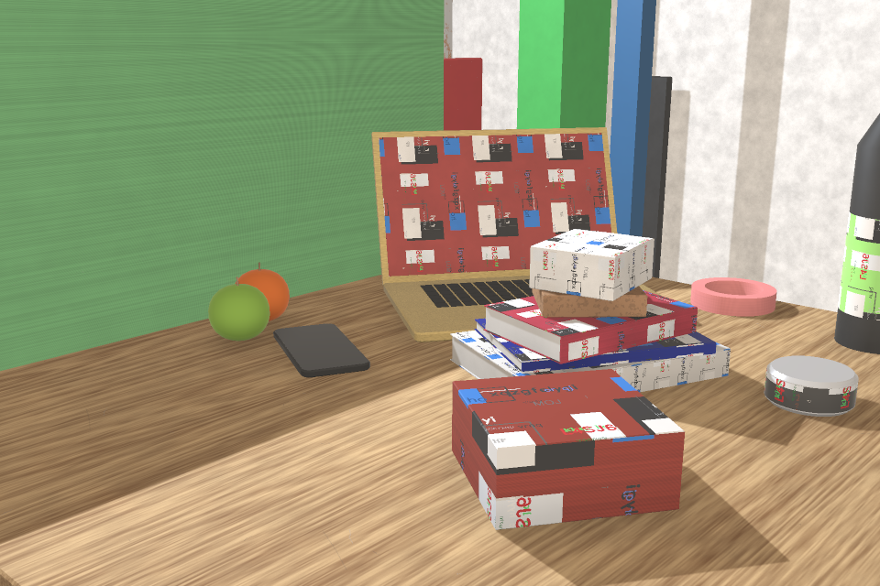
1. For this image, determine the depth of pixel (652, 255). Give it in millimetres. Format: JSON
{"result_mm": 1022}
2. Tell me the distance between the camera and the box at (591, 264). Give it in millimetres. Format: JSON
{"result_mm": 947}
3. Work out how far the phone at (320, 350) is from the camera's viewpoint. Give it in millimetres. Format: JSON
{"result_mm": 1064}
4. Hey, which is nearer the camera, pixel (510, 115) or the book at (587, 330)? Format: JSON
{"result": "book at (587, 330)"}
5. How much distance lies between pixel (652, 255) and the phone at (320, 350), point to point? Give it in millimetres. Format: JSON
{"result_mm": 382}
